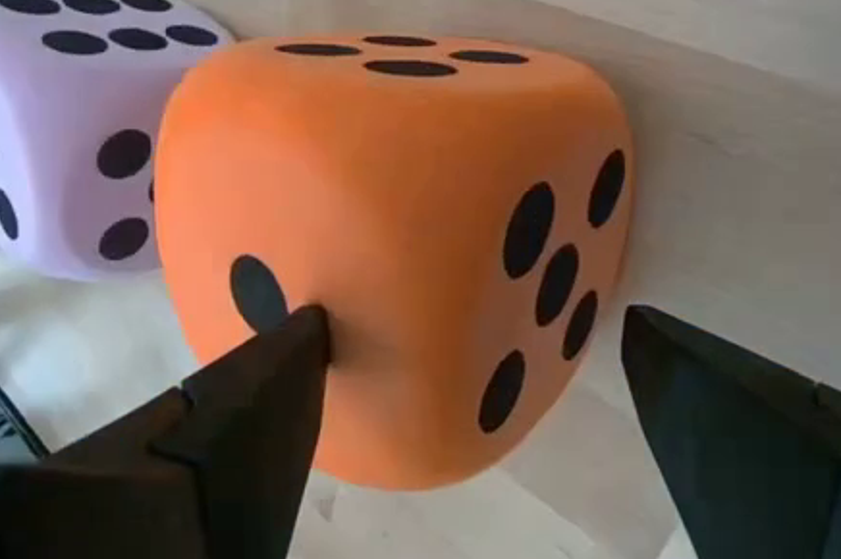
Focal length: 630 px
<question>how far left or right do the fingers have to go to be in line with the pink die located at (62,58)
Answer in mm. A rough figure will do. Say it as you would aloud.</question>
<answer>One hundred thirteen millimetres to the left</answer>
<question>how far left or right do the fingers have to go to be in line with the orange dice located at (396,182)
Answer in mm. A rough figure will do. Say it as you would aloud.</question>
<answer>Fifteen millimetres to the left</answer>
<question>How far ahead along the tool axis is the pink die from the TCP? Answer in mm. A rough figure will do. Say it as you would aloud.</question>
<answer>Eighty-four millimetres</answer>
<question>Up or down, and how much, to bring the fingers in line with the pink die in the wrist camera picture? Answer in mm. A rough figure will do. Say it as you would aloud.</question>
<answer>Thirty-eight millimetres up</answer>
